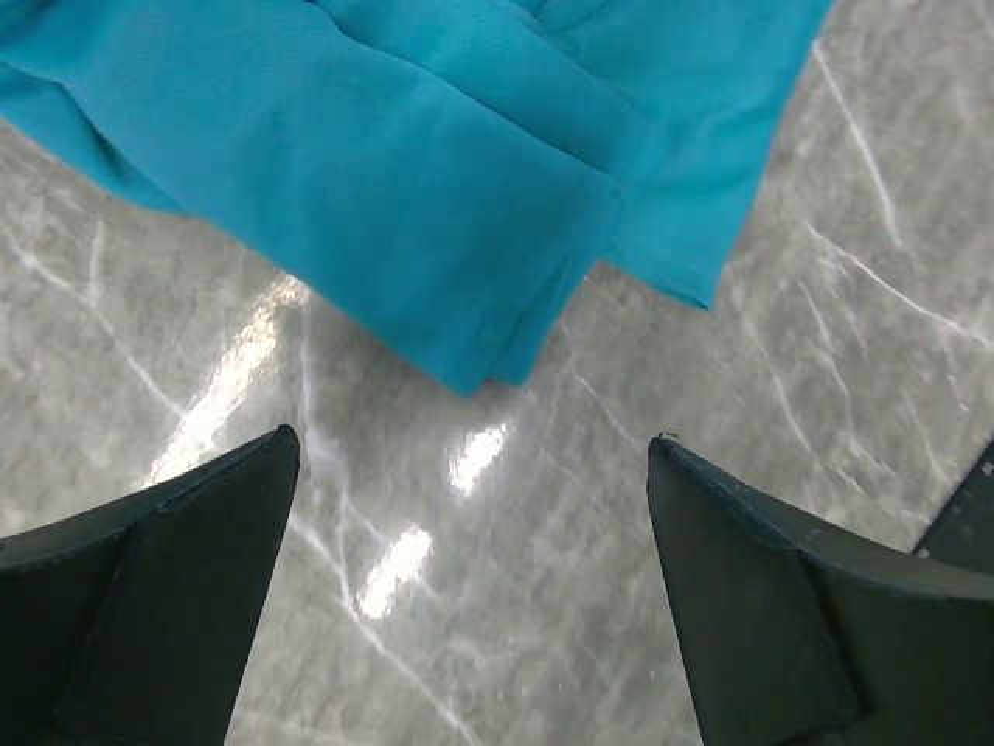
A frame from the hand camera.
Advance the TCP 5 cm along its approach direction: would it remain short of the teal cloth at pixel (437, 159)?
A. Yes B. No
A. Yes
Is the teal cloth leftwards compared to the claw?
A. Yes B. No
A. Yes
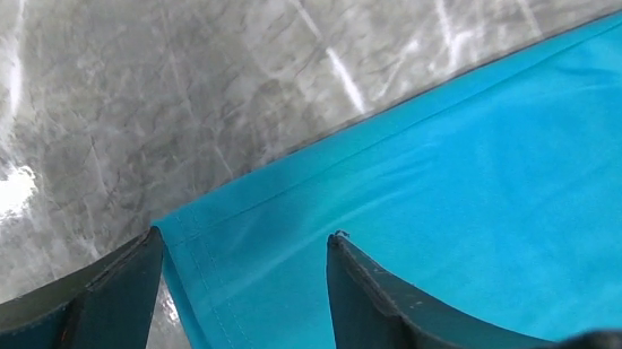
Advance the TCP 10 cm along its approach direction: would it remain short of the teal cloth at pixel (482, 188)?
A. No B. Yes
A. No
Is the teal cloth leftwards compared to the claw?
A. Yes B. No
B. No
